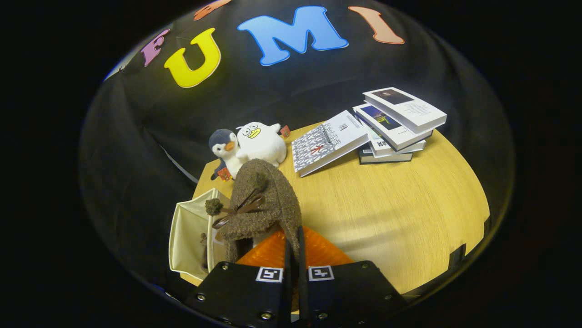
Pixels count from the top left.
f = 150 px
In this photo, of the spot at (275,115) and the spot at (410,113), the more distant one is the spot at (275,115).
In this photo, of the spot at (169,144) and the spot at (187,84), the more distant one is the spot at (169,144).
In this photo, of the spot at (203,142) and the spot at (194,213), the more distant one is the spot at (203,142).
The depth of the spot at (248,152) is 19.0 inches.
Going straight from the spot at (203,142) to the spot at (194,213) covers 20.7 inches.
